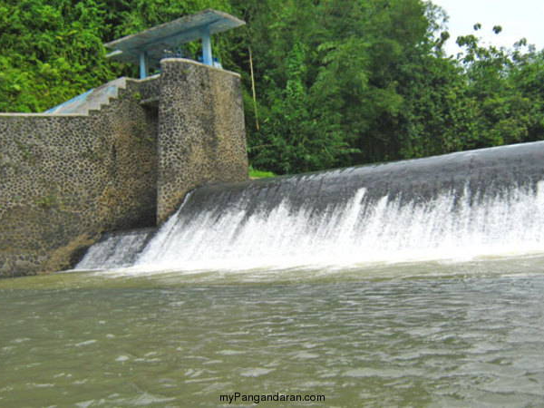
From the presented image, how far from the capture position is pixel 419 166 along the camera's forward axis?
33.4 feet

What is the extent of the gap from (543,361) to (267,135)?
19565 millimetres

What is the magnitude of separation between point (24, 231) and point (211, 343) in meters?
11.2

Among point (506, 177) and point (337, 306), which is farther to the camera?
point (506, 177)

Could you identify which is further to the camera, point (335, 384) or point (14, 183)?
point (14, 183)

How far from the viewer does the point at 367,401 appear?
2.21 metres

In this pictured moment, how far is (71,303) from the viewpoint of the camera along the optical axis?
590cm

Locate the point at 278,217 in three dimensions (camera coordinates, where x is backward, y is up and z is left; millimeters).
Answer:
(-11141, -288, -149)

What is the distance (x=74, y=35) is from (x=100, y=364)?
19.3 meters

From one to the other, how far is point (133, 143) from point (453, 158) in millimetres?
9328

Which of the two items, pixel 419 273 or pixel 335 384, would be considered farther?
pixel 419 273

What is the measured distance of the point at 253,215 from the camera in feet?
38.0

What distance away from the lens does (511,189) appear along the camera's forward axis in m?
8.40

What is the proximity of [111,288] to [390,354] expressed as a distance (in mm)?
5269

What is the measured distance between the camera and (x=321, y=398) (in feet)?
7.50

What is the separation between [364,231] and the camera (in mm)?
9389

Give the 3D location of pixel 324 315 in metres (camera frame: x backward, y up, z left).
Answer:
(-3.96, -0.87, -0.41)

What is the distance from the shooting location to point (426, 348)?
9.31ft

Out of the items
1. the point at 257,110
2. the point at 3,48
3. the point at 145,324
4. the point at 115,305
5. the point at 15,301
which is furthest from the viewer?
the point at 257,110

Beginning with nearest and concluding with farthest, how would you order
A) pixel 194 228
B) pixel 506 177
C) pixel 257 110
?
pixel 506 177
pixel 194 228
pixel 257 110

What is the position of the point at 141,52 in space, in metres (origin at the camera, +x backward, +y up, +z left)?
(-17.89, 5.35, 4.58)

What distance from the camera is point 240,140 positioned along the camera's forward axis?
1616cm

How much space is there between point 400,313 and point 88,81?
18677mm
